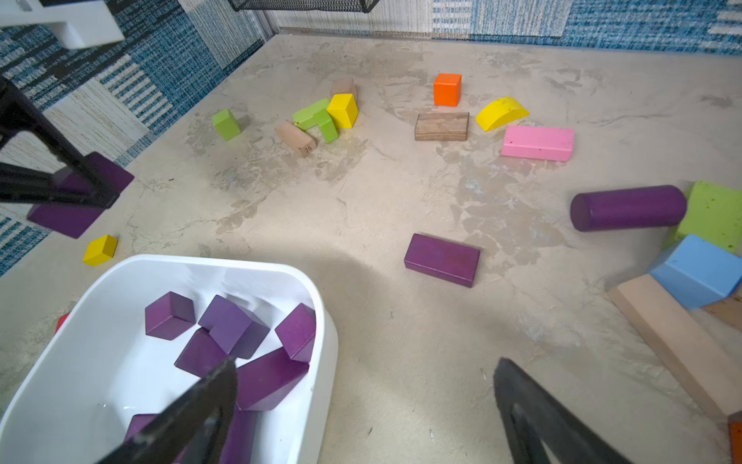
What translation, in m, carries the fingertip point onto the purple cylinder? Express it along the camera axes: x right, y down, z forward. [0.208, -0.067, 0.098]
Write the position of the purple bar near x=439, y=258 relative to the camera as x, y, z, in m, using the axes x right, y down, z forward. [0.063, 0.023, 0.226]
